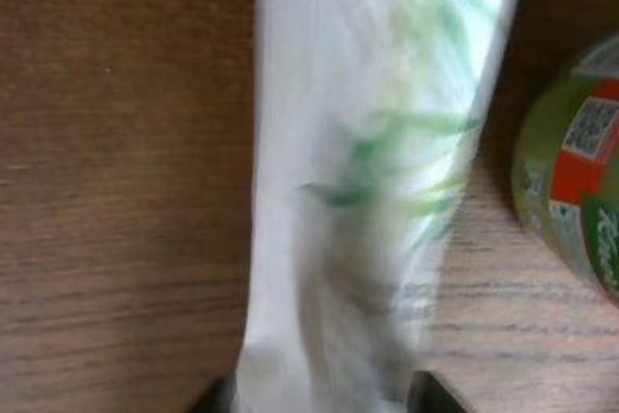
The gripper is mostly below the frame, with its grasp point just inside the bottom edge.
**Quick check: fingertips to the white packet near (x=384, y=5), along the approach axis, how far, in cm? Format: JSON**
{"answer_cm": 4.6}

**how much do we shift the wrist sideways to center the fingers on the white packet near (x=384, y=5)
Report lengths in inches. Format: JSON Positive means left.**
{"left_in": -0.5}

